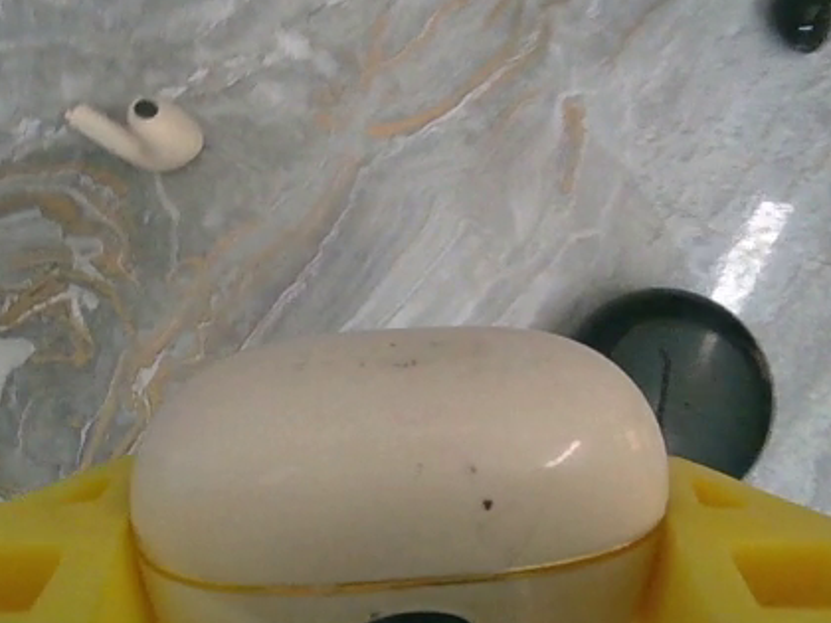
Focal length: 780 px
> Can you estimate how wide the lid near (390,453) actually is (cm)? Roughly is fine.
2 centimetres
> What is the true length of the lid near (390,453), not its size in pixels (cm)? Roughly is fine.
5 centimetres
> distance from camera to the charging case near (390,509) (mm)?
66 millimetres
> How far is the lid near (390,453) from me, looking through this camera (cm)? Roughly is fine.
7 centimetres
